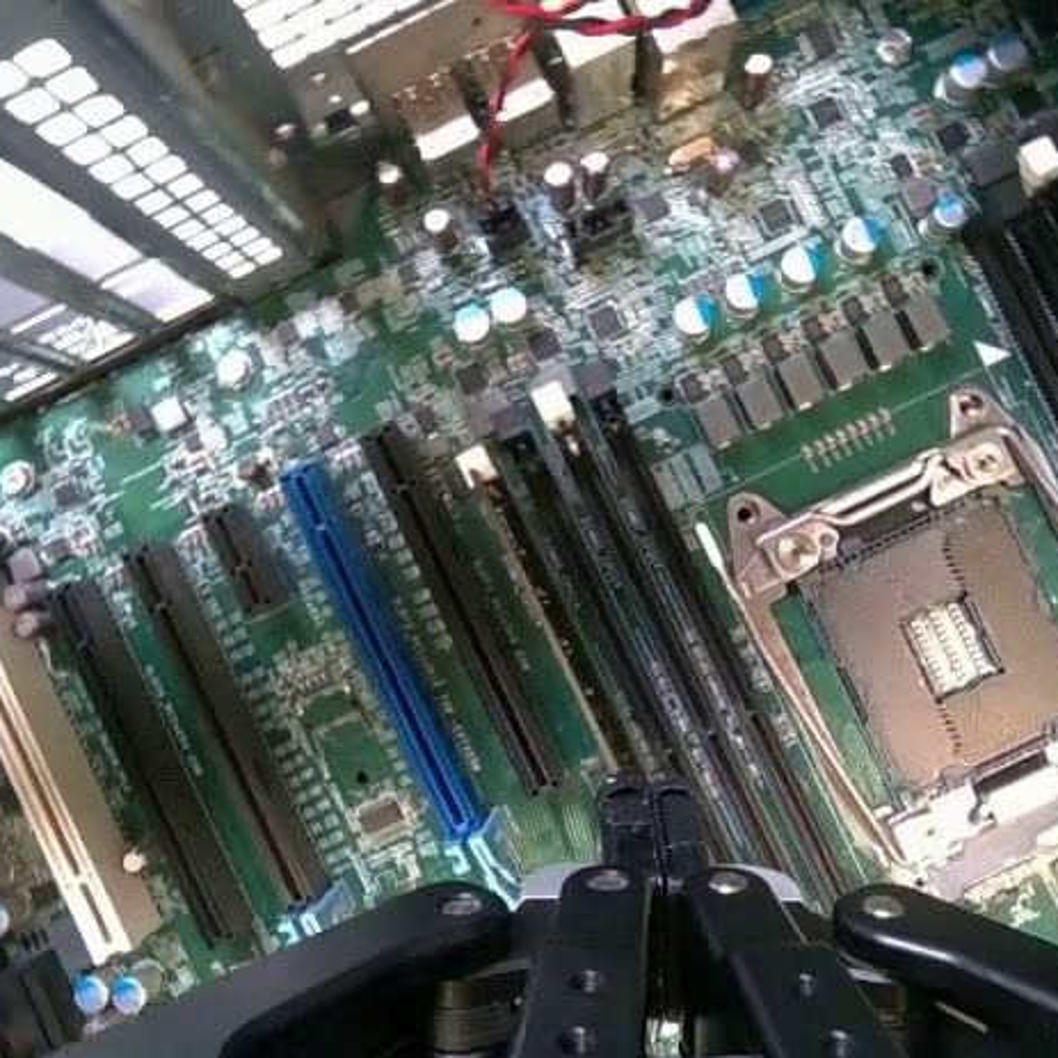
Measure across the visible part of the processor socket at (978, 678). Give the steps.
Real span: about 8.1 cm
Edges: (876, 477), (1045, 808)
Apparent span = sqrt((1045 - 876)^2 + (808 - 477)^2) = 372 px
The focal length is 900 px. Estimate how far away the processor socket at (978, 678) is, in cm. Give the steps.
Depth = focal length * real span / apparent span = 900 * 8.1 / 372 = 19.6 cm
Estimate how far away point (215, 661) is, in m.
0.206
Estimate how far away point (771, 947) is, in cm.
9.2
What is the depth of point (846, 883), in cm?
20.1
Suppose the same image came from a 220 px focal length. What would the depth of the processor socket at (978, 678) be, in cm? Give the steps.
Depth = focal length * real span / apparent span = 220 * 8.1 / 372 = 4.8 cm
